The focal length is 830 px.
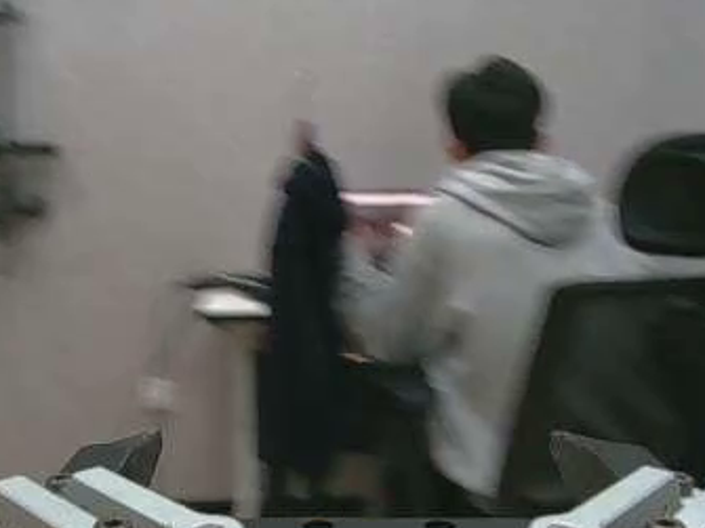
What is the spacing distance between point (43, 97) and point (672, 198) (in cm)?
180.1

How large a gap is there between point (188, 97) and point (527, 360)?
1513 mm

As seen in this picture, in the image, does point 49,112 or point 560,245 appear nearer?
point 560,245

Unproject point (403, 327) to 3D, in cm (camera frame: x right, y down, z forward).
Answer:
(8.9, 11.2, 147.0)

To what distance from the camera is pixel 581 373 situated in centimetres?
114.9

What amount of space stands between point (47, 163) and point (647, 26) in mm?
1770

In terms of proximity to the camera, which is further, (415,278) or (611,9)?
(611,9)

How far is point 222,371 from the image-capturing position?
2403 millimetres

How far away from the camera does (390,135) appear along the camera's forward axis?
2.389m

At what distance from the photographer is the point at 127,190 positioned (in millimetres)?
2337

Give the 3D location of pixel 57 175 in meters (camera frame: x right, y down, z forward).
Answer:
(-0.840, -0.252, 2.312)

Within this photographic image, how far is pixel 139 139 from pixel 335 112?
56.4 cm

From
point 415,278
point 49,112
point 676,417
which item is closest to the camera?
point 676,417

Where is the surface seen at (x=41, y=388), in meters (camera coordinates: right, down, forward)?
(-0.918, 0.366, 2.391)

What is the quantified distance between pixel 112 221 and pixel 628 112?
1.538 m

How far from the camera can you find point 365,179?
2397 millimetres

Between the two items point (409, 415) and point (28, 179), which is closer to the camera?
point (409, 415)

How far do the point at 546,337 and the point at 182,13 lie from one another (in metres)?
1.605

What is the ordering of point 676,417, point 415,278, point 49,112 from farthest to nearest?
1. point 49,112
2. point 415,278
3. point 676,417

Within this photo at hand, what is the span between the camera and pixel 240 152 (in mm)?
2354

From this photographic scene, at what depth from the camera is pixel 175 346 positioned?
2.412 metres

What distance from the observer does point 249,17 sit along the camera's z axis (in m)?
2.304

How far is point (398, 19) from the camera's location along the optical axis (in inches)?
92.35
